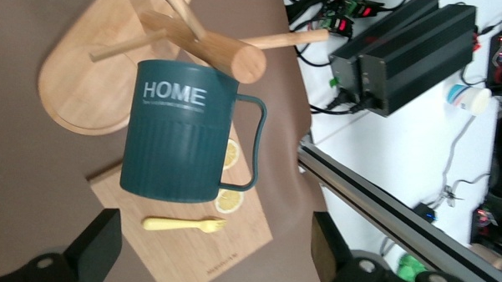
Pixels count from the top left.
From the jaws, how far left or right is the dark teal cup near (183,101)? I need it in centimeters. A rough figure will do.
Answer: 3 centimeters left
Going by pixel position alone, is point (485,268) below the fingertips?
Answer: Yes
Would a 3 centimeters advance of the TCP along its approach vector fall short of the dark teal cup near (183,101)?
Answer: Yes
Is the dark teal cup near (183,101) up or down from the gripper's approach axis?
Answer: Up
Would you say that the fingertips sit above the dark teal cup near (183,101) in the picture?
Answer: No
